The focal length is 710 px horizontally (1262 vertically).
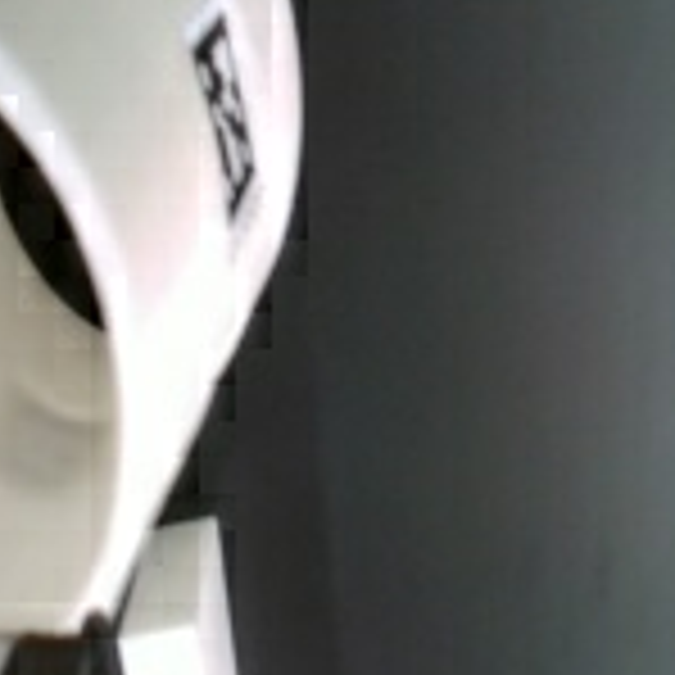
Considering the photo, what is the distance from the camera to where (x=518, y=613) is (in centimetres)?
22.8

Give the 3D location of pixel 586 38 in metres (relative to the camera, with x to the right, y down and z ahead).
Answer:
(0.067, -0.045, 0.188)

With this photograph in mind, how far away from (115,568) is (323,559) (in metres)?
0.117

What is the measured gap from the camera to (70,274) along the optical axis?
20.2 centimetres

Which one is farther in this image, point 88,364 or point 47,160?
point 88,364

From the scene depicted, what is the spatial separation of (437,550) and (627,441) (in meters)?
0.061

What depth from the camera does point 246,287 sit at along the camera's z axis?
0.156 metres

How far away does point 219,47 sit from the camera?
14.4cm

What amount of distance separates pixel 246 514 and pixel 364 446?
0.038 metres

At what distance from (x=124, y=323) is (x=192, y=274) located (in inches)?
0.83

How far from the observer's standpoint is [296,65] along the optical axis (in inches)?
7.47

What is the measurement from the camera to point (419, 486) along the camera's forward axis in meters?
0.219

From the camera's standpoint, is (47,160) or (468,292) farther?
(468,292)

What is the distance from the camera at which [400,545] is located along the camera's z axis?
224mm

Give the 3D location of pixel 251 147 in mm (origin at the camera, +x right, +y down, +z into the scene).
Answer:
(-18, -23, 153)

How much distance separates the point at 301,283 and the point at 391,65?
4.3 centimetres

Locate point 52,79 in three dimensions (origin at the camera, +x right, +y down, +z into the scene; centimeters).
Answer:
(-3.9, -2.0, 10.2)

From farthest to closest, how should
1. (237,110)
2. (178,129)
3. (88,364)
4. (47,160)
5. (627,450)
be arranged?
1. (627,450)
2. (88,364)
3. (237,110)
4. (178,129)
5. (47,160)

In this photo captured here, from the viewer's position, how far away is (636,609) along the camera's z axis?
22.7 centimetres

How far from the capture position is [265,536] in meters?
0.224

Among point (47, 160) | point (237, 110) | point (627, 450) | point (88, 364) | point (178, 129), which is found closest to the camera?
point (47, 160)

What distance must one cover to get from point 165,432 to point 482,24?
0.368 feet

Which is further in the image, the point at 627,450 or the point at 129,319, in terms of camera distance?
the point at 627,450
